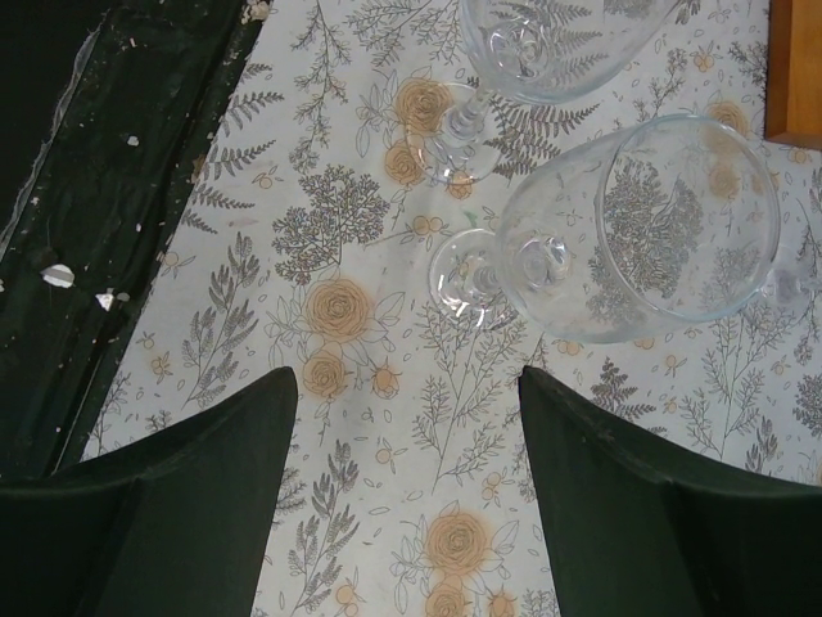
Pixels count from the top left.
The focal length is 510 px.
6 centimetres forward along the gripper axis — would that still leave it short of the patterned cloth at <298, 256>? yep
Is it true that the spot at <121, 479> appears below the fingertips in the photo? Yep.
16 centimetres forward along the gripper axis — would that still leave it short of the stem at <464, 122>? yep
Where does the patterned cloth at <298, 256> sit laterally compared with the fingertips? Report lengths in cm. Something like 7.0 centimetres left.
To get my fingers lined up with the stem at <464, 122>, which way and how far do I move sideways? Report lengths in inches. Best guess: 1.4 inches right.
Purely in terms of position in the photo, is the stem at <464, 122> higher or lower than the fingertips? In the photo, the stem at <464, 122> appears higher than the fingertips.
